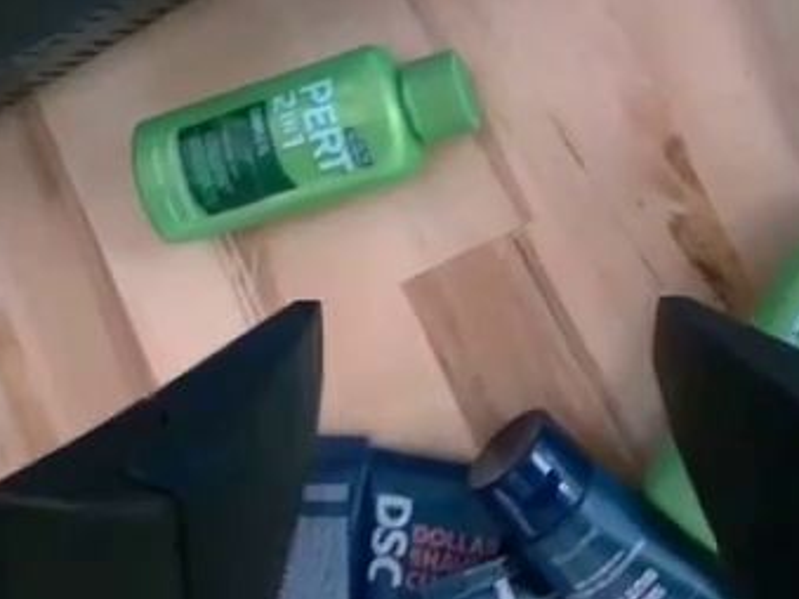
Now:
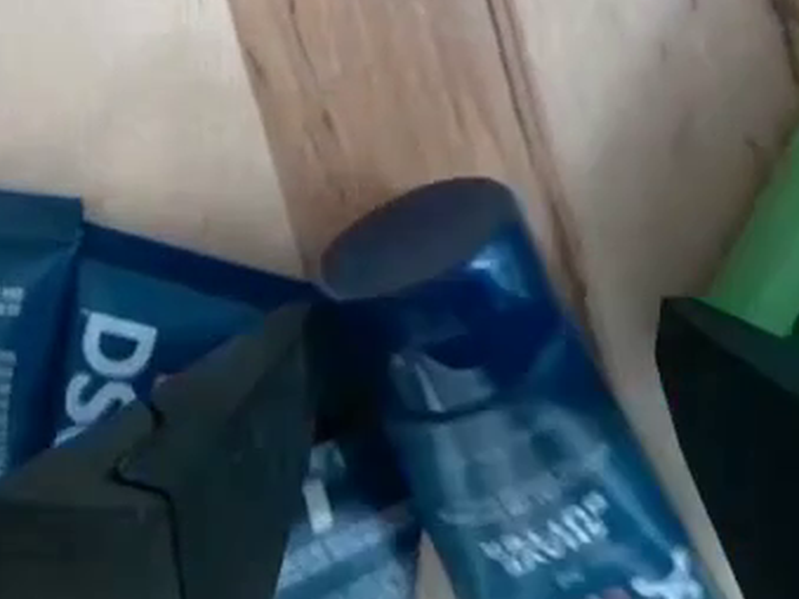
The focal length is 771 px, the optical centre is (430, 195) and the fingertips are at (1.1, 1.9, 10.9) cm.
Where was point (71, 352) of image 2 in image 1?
[371, 516]
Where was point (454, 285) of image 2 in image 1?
[522, 468]
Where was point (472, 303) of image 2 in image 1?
[532, 476]
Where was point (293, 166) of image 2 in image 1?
[467, 405]
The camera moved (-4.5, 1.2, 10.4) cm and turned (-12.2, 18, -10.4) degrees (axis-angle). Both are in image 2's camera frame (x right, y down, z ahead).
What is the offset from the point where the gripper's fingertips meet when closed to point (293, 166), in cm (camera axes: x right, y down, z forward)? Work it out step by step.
Match in image 1: (467, 405)
Lens distortion: small
Without the rotation = (467, 405) rotated by (12.2, -18, 10.4) degrees = (199, 221)
Disparity in x = 199 - 293 = -94 px
Pixels from centre = 199 - 430 = -231 px
Depth = (focal length · move right - pixels from centre · move ahead) / disparity = (771 · (-4.5) - (-231) · 10.4) / (-94) = (-3469.5 - (-2402.4)) / (-94) = -1067.1 / (-94) = 11.4 cm
Right of the camera = (x - centre x) · depth / focal length = (293 - 430) · 11.4 / 771 = -2.0 cm
Down from the camera = (y - centre y) · depth / focal length = (166 - 195) · 11.4 / 771 = -0.4 cm
From the fingertips = (right, down, depth) - fingertips = (-2.0, -0.4, 11.4) - (1.1, 1.9, 10.9) = (-3.1, -2.3, 0.5) cm
Would the fingertips close on that exact spot? no
